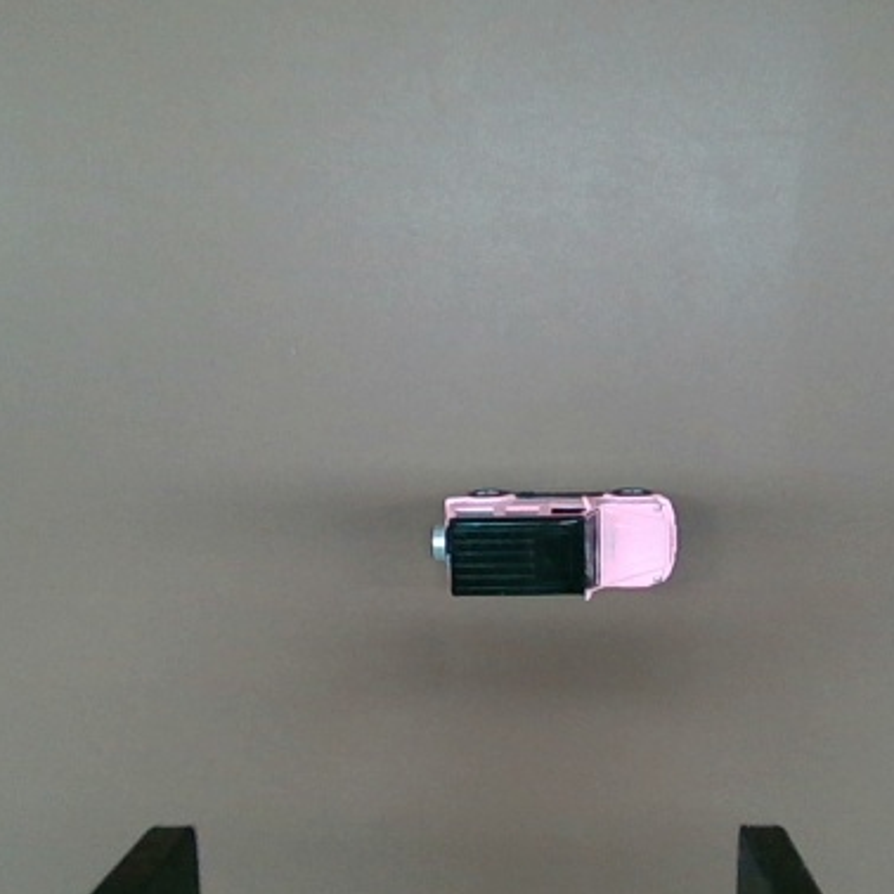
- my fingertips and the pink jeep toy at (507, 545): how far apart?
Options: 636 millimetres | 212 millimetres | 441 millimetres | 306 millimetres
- 306 millimetres
